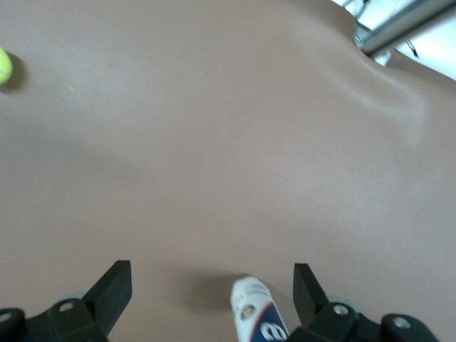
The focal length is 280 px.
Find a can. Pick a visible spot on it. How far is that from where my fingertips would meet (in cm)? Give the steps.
Where the fingertips would meet: at (212, 278), depth: about 16.4 cm
Can: at (258, 311), depth: about 41.3 cm
Forward = object depth - fingertip depth = 41.3 - 16.4 = 24.9 cm
Right of the fingertips: about 5.2 cm
Down from the fingertips: about 14.5 cm
Total distance = sqrt(forward^2 + right^2 + down^2) = sqrt(24.9^2 + 5.2^2 + 14.5^2) = 29.3 cm
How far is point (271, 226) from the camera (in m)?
0.531
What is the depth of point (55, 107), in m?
0.481
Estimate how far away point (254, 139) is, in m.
0.515
